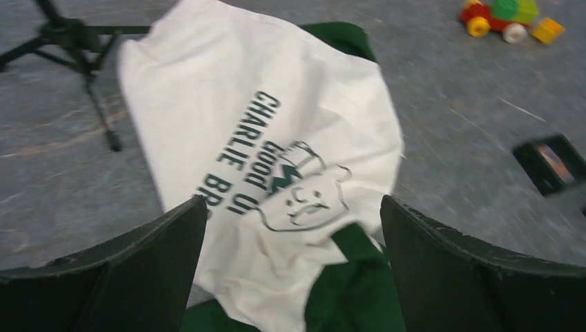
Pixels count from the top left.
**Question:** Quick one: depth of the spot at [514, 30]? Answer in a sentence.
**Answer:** From the lens, the spot at [514, 30] is about 47.9 cm away.

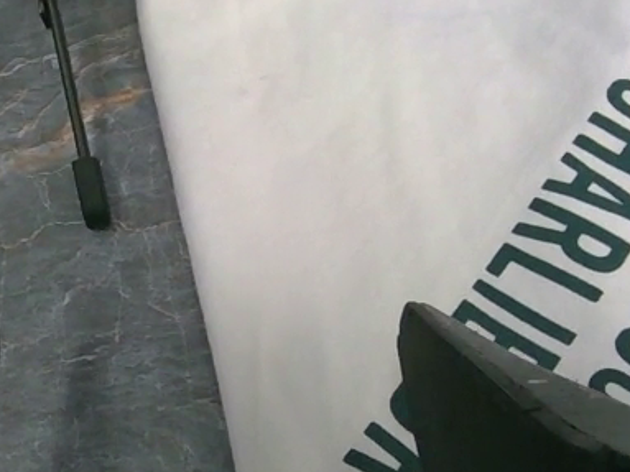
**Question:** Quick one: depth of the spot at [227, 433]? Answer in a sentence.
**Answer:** From the lens, the spot at [227, 433] is about 19.3 cm away.

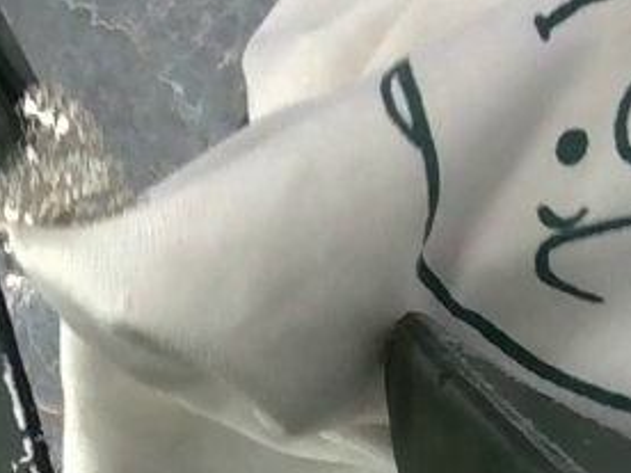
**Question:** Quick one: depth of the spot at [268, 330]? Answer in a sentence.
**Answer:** From the lens, the spot at [268, 330] is about 12.9 cm away.

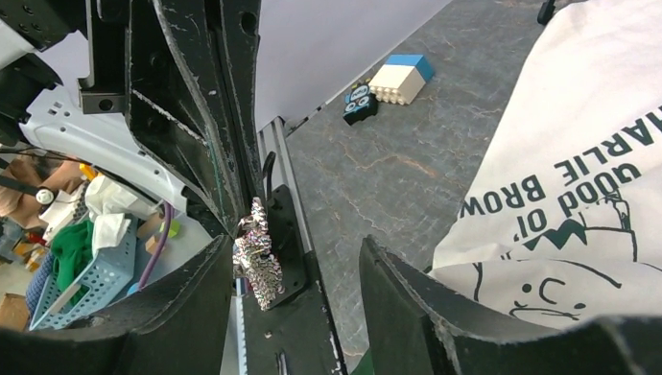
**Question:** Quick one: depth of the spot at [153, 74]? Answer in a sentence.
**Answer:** From the lens, the spot at [153, 74] is about 17.2 cm away.

